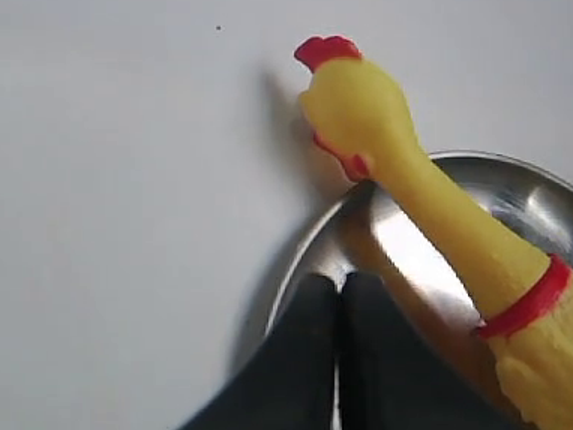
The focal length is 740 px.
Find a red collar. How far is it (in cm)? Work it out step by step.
Pixel: (536, 304)
Endpoints: (496, 336), (568, 266)
Apparent size = √((568 - 496)² + (336 - 266)²) = 100 px
Actual size ≈ 3.7 cm
Depth = focal length · actual size / apparent size = 740 · 3.7 / 100 = 27.4 cm
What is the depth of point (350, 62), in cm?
33.1
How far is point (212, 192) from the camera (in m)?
0.369
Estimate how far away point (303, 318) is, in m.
0.098
